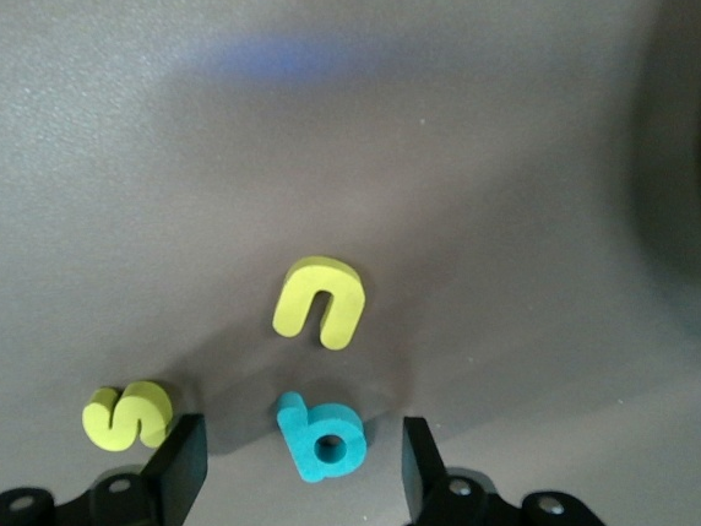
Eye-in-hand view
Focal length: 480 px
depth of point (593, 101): 13 centimetres
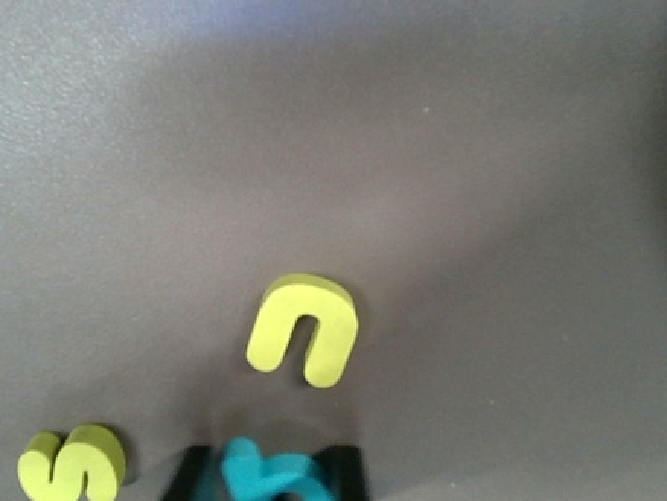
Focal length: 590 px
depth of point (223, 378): 15 centimetres
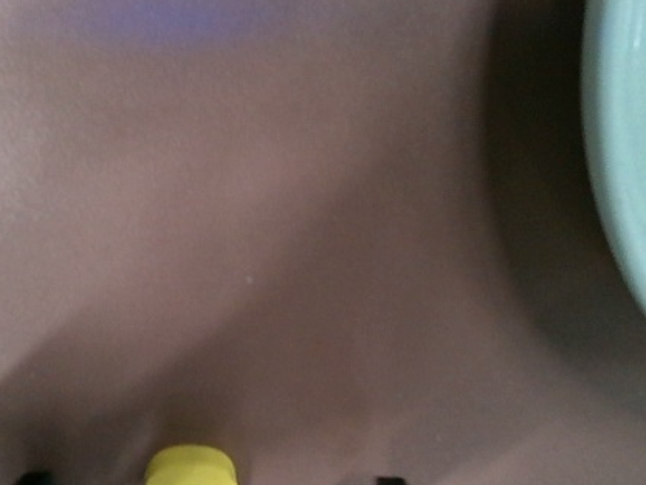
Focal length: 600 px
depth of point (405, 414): 15 centimetres
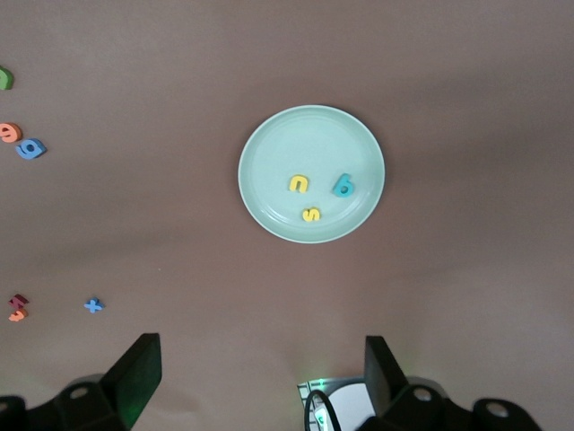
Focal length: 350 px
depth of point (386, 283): 57 centimetres
